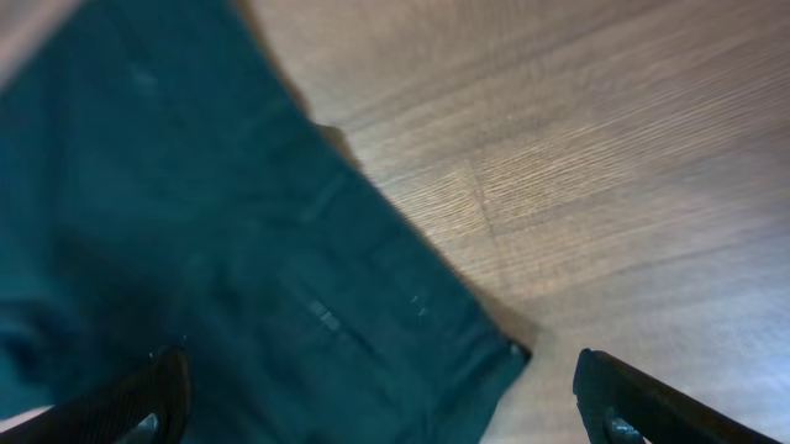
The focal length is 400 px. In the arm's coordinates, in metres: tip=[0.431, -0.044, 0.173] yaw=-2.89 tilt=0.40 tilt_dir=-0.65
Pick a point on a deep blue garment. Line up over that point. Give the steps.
Deep blue garment: pixel (195, 228)
Going straight down, the gripper lands at: (461, 241)
Gap right in the image ≈ -0.219 m
Gap up in the image ≈ -0.001 m
Image right, in the arm's axes = (cos(yaw), sin(yaw)) = (cos(-2.89), sin(-2.89)) = (-0.969, -0.249)
Image up, in the arm's axes = (-sin(yaw), cos(yaw)) = (0.249, -0.969)
Move = gap right × image right + gap up × image up = -0.219 × (-0.969, -0.249) + (-0.001) × (0.249, -0.969) = (0.212, 0.056) m
Target = tip + move = (0.431, -0.044) + (0.212, 0.056) = (0.643, 0.012) m
Distance to move = √(0.212² + 0.056²) = 0.219 m
Lined up already (within 0.02 m)? 0.219 ≥ 0.02, so no
